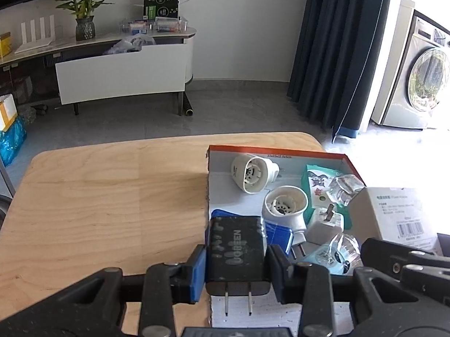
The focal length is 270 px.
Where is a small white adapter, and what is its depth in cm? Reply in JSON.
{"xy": [252, 171], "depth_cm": 38.3}
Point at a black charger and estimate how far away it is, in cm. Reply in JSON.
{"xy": [238, 242], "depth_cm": 14.5}
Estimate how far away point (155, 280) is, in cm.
8.6
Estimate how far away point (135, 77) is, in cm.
106.6
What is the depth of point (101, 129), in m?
1.217
